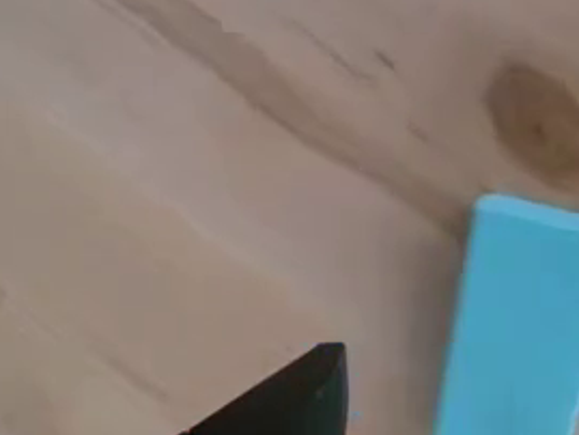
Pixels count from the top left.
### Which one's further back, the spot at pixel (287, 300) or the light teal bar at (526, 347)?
the spot at pixel (287, 300)

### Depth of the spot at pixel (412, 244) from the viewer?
approx. 15.4 cm

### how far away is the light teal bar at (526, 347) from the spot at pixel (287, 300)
approx. 6.0 cm

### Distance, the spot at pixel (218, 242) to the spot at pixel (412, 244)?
approx. 4.8 cm

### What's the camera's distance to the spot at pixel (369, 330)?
approx. 16.3 cm

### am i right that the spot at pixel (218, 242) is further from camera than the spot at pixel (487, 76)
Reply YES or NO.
YES

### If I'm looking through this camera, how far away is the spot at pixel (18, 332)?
approx. 20.6 cm

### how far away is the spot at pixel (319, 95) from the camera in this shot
approx. 15.6 cm

